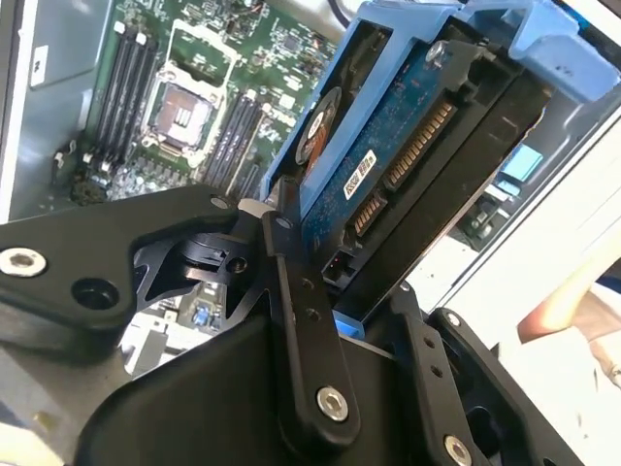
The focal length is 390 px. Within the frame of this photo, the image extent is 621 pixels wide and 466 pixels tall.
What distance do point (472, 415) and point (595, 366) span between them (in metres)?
0.943

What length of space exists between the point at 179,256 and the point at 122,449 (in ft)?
0.169

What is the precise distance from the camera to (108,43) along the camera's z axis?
1.279 feet

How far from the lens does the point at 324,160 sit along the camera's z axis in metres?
0.134

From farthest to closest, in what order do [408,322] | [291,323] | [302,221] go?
[302,221] > [408,322] > [291,323]

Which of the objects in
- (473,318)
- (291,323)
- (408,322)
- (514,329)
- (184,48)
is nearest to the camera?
(291,323)

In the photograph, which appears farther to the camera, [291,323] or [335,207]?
[335,207]

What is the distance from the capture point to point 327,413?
64 millimetres

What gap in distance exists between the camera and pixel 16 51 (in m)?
0.260

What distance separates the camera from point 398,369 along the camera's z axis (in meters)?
0.092

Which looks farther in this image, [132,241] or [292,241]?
[292,241]

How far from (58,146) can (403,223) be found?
0.421 m

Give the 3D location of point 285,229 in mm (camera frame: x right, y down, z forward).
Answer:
(-7, 0, 115)

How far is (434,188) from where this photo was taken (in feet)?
0.314

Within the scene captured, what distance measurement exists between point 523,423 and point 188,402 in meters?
0.075

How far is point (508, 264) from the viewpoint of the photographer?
594 millimetres

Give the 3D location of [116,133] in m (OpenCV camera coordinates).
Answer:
(-0.220, -0.112, 0.438)

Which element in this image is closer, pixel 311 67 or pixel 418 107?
pixel 418 107

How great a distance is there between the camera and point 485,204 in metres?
0.367

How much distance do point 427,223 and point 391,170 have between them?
0.017 meters

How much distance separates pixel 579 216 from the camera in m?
0.561

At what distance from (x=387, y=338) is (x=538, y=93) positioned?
7.0 cm

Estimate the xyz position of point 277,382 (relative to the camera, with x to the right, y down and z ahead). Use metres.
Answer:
(-0.006, 0.028, 0.071)
